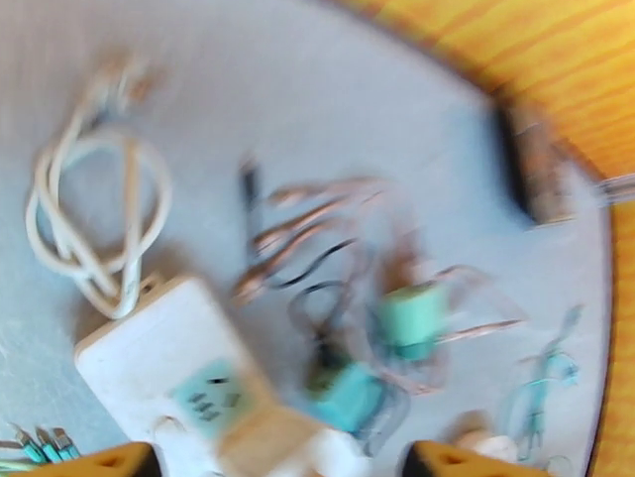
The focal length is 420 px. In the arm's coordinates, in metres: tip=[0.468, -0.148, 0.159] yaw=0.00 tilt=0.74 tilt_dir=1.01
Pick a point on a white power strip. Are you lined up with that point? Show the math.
White power strip: pixel (170, 358)
Spot straight below the gripper: (171, 373)
Gap right in the picture ≈ 0.000 m
Gap up in the picture ≈ 0.008 m
Picture right, in the arm's axes = (cos(yaw), sin(yaw)) = (cos(0.00), sin(0.00)) = (1.000, 0.000)
Picture up, in the arm's axes = (-sin(yaw), cos(yaw)) = (0.000, 1.000)
Move = gap right × picture right + gap up × picture up = 0.000 × (1.000, 0.000) + 0.008 × (0.000, 1.000) = (0.000, 0.008) m
Target = tip + move = (0.468, -0.148) + (0.000, 0.008) = (0.468, -0.140) m
Length of the move = √(0.000² + 0.008²) = 0.008 m
Lined up (within 0.02 m)? 0.008 < 0.02, so yes
